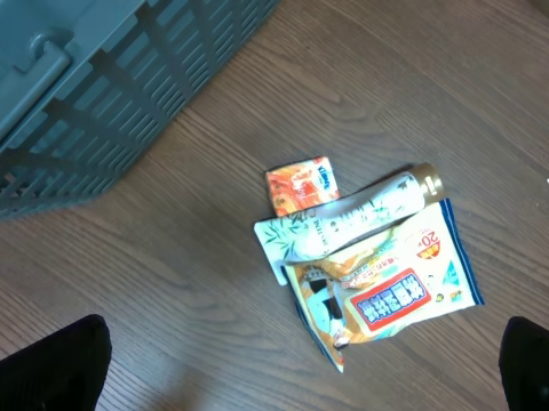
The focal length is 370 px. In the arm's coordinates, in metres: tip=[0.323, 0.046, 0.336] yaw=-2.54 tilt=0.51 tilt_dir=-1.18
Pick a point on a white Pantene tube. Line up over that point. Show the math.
White Pantene tube: pixel (302, 235)
Spot straight below the gripper: (265, 246)
Error right in the picture ≈ 0.040 m
Error up in the picture ≈ 0.014 m
Picture right, in the arm's axes = (cos(yaw), sin(yaw)) = (cos(-2.54), sin(-2.54)) = (-0.824, -0.566)
Picture up, in the arm's axes = (-sin(yaw), cos(yaw)) = (0.566, -0.824)
Move = error right × picture right + error up × picture up = 0.040 × (-0.824, -0.566) + 0.014 × (0.566, -0.824) = (-0.025, -0.034) m
Goal = tip + move = (0.323, 0.046) + (-0.025, -0.034) = (0.298, 0.012) m
Distance to move = √((-0.025)² + (-0.034)²) = 0.042 m
Already lined up (within 0.02 m)? 0.042 ≥ 0.02, so no
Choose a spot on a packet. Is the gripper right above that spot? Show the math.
Packet: pixel (396, 280)
Spot straight below the gripper: (265, 246)
Error right in the picture ≈ 0.145 m
Error up in the picture ≈ -0.036 m
Picture right, in the arm's axes = (cos(yaw), sin(yaw)) = (cos(-2.54), sin(-2.54)) = (-0.824, -0.566)
Picture up, in the arm's axes = (-sin(yaw), cos(yaw)) = (0.566, -0.824)
Move = error right × picture right + error up × picture up = 0.145 × (-0.824, -0.566) + (-0.036) × (0.566, -0.824) = (-0.140, -0.052) m
Goal = tip + move = (0.323, 0.046) + (-0.140, -0.052) = (0.183, -0.006) m
Distance to move = √((-0.140)² + (-0.052)²) = 0.149 m
Lined up (within 0.02 m)? 0.149 ≥ 0.02, so no
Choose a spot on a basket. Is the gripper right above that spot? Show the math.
Basket: pixel (68, 75)
Spot straight below the gripper: (265, 246)
Error right in the picture ≈ -0.110 m
Error up in the picture ≈ 0.105 m
Picture right, in the arm's axes = (cos(yaw), sin(yaw)) = (cos(-2.54), sin(-2.54)) = (-0.824, -0.566)
Picture up, in the arm's axes = (-sin(yaw), cos(yaw)) = (0.566, -0.824)
Move = error right × picture right + error up × picture up = -0.110 × (-0.824, -0.566) + 0.105 × (0.566, -0.824) = (0.150, -0.024) m
Goal = tip + move = (0.323, 0.046) + (0.150, -0.024) = (0.473, 0.022) m
Distance to move = √(0.150² + (-0.024)²) = 0.152 m
Lined up (within 0.02 m)? 0.152 ≥ 0.02, so no
